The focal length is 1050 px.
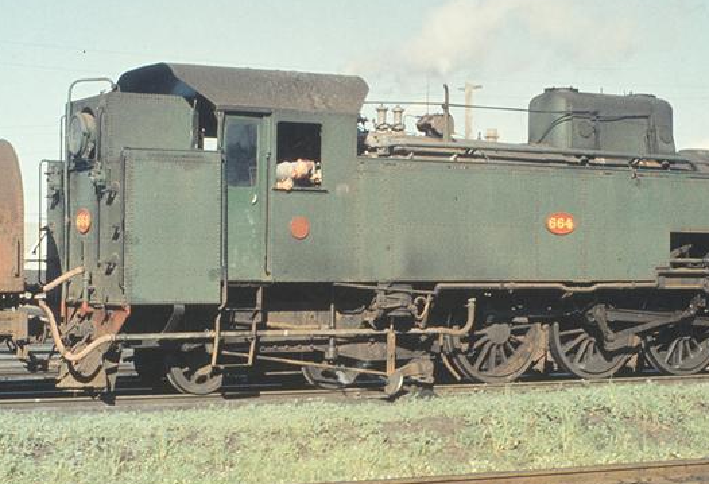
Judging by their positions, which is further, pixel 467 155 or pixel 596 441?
pixel 467 155

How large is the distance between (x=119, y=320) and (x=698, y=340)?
8.16 metres

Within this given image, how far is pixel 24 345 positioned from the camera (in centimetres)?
1220

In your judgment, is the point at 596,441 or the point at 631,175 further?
the point at 631,175

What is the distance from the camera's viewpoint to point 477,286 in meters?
12.6

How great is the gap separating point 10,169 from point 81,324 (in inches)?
84.7

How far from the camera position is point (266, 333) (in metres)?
11.9

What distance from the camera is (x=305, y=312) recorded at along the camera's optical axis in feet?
40.2

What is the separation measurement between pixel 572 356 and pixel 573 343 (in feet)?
0.93

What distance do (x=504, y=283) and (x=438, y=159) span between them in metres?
1.74

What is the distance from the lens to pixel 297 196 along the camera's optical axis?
461 inches

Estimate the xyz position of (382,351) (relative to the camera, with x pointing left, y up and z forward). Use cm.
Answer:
(-33, -130, 1244)

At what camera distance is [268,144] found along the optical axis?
1163 cm

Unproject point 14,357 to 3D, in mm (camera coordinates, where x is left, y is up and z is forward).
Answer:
(5940, -2026, 18568)

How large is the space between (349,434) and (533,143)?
6.05 metres

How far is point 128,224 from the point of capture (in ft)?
37.0

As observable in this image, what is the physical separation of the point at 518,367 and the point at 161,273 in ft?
15.9

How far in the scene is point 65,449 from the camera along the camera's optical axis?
9.17 m

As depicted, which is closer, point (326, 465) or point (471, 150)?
point (326, 465)

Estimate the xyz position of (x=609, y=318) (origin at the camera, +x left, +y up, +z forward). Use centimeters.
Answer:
(-335, -101, 1361)

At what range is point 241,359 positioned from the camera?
12.5 m
